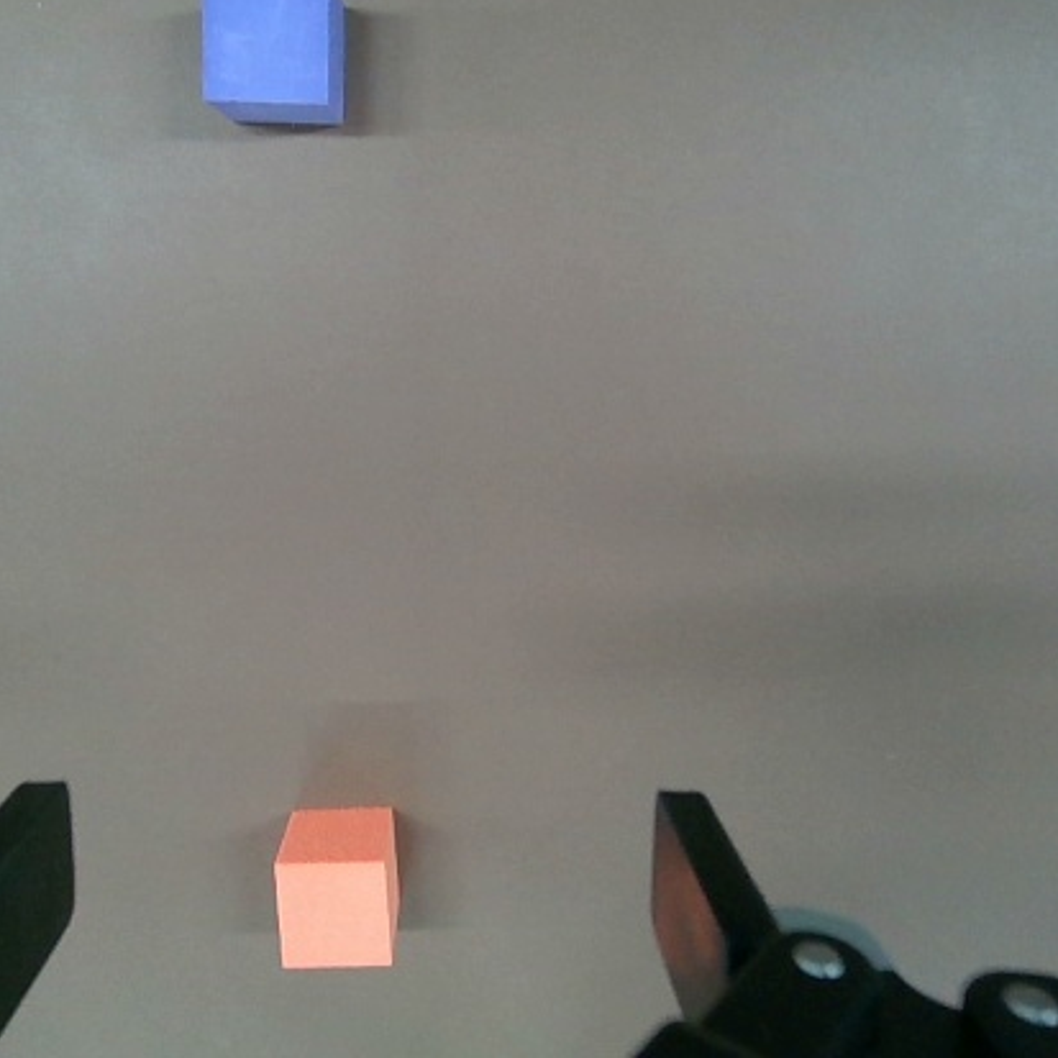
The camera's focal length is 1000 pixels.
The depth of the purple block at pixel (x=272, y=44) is 18.0 inches.
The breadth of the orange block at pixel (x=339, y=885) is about 2.6 inches.
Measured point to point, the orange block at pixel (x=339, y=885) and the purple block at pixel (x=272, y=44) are 16.9 inches apart.
